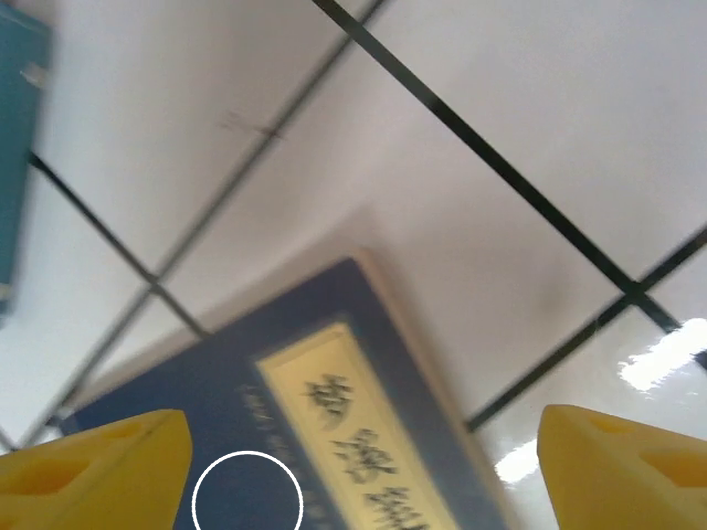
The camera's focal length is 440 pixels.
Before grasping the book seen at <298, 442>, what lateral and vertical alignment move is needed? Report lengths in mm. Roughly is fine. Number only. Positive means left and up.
+18, -30
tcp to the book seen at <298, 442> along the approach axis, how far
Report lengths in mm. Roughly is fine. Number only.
24
